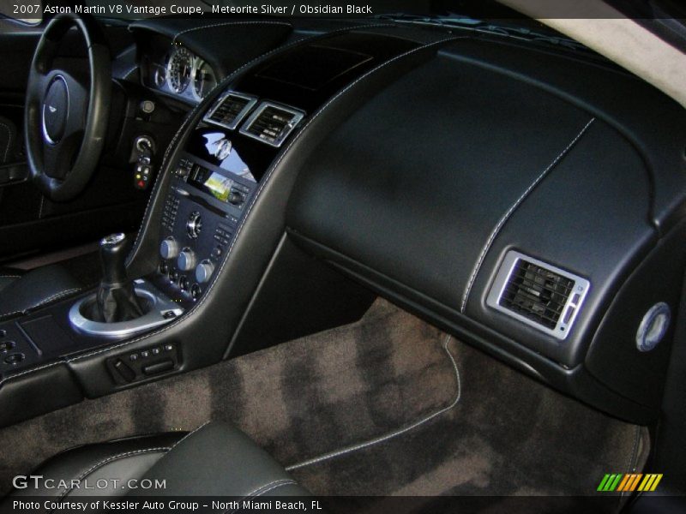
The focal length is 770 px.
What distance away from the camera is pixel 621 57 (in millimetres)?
983

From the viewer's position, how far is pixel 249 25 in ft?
8.00

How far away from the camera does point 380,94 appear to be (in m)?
1.75

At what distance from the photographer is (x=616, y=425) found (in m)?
1.96

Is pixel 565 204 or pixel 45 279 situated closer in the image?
pixel 565 204

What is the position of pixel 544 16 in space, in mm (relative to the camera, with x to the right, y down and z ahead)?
(237, -283, 906)

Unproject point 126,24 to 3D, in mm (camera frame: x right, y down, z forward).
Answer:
(-902, -970, 3203)

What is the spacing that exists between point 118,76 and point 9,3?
0.83 metres

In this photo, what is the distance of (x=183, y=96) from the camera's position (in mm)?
2422

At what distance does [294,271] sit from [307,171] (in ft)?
0.93

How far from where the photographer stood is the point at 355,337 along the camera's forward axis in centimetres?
213

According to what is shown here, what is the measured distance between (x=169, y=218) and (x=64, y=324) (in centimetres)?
39

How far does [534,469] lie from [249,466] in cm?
106

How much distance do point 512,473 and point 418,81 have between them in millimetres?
1081

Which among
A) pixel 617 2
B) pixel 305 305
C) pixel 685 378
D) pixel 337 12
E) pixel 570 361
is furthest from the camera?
pixel 337 12

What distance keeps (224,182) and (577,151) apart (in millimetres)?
854

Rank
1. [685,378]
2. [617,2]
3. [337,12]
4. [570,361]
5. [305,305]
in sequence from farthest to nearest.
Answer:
[337,12] > [305,305] > [685,378] > [570,361] > [617,2]

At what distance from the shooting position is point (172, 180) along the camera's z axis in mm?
2020

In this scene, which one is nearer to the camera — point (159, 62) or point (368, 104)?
point (368, 104)

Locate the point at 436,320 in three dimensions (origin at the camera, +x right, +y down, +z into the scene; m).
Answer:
(0.19, 0.13, 1.58)

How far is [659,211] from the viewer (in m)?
1.22

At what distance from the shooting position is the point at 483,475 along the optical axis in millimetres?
2088

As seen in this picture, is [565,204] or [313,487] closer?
[565,204]
